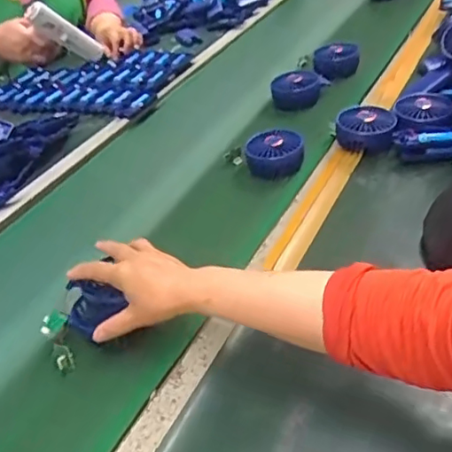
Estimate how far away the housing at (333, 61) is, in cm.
110.4
